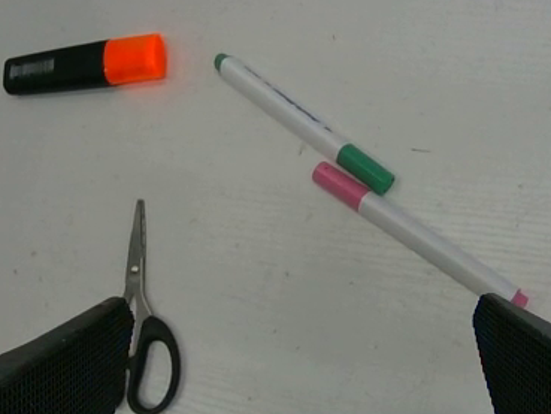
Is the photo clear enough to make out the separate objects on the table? Yes, the objects are easy to make out, though the image is a little soft and dull.
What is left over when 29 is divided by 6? A remainder of 5
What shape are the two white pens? They are long, straight and thin, like slim cylinders.
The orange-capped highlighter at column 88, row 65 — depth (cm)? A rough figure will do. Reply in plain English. The orange-capped highlighter at column 88, row 65 sits 35 centimeters from the camera.
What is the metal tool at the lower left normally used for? Cutting paper
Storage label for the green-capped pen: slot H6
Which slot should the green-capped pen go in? The green-capped pen should go in slot H6.
